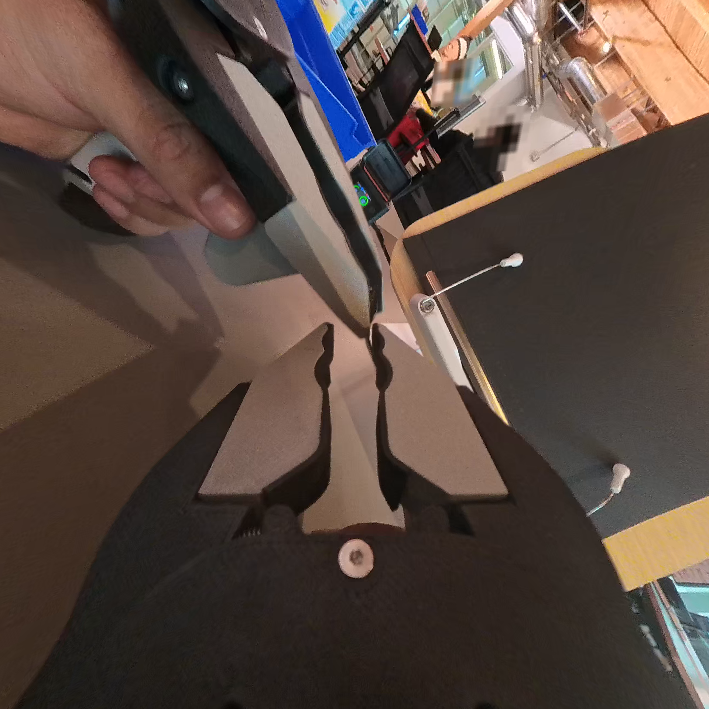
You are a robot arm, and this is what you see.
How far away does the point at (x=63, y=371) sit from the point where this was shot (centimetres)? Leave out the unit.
12.3
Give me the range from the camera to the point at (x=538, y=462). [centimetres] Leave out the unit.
7.1
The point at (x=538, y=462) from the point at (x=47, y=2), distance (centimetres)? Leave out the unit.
17.2
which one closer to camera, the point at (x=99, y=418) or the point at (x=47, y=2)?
point at (x=47, y=2)
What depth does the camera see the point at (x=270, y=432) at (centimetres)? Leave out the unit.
7.8
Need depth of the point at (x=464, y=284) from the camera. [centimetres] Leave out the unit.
25.2
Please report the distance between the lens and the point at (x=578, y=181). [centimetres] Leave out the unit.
25.6
